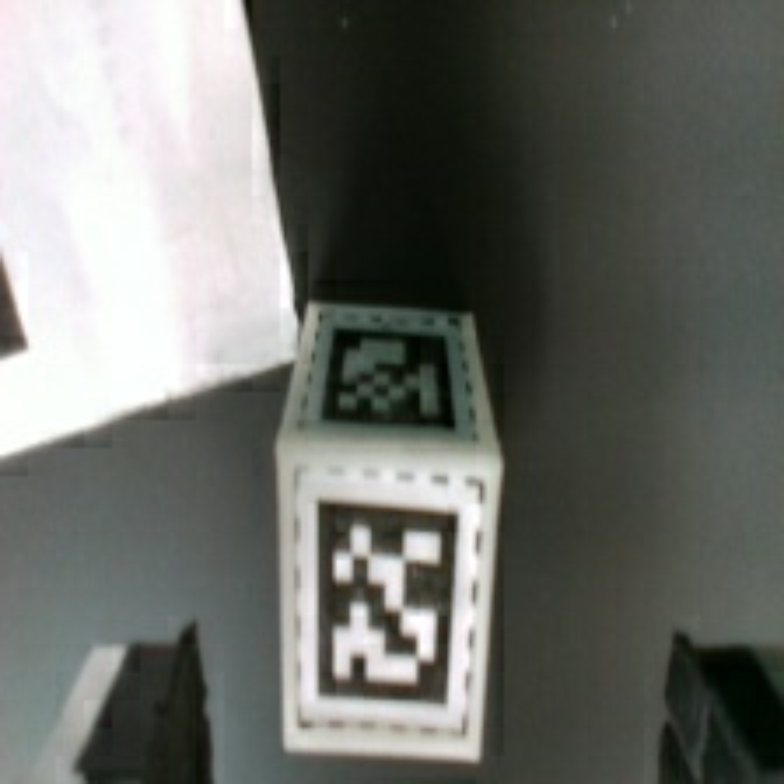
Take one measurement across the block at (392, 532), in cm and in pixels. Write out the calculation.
Actual size ≈ 3.1 cm
Opposite edges: (280, 526), (493, 538)
Size in pixels = sqrt((493 - 280)^2 + (538 - 526)^2) = 213 px
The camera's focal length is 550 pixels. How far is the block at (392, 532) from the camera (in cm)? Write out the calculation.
Depth = focal length * actual size / size in pixels = 550 * 3.1 / 213 = 8.0 cm
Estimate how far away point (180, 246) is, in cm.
10.1
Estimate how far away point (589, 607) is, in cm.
12.1
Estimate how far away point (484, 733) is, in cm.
12.9
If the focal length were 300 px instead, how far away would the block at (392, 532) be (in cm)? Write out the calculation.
Depth = focal length * actual size / size in pixels = 300 * 3.1 / 213 = 4.4 cm
